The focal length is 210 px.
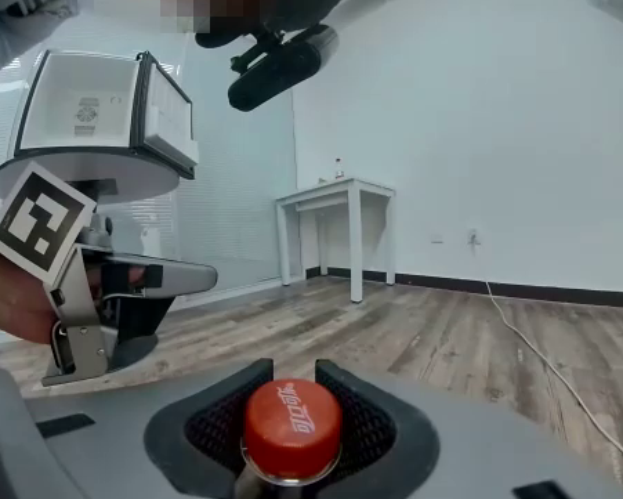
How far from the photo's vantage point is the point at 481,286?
3.919ft

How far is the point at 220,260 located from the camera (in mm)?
1429

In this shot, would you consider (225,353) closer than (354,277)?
Yes

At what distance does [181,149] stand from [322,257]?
5.361 feet

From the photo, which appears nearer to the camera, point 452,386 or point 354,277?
point 452,386

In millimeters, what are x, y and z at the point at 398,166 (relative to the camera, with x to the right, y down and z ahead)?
(676, -641, 1521)

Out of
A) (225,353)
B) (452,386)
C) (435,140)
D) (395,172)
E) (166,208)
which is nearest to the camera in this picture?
(452,386)

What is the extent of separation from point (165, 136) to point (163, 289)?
0.780m

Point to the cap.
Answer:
[289,429]

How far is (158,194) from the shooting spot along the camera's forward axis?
0.932 m

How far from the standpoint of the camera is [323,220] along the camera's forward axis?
210.2 cm

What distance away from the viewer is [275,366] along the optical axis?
0.638 metres

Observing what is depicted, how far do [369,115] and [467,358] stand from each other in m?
1.828

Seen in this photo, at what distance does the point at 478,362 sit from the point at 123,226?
1806 millimetres

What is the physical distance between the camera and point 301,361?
0.673 metres

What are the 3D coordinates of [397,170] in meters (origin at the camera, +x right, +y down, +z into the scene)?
(0.667, -0.611, 1.531)

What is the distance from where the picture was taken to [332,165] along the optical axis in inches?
75.78

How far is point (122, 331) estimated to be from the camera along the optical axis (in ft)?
0.509
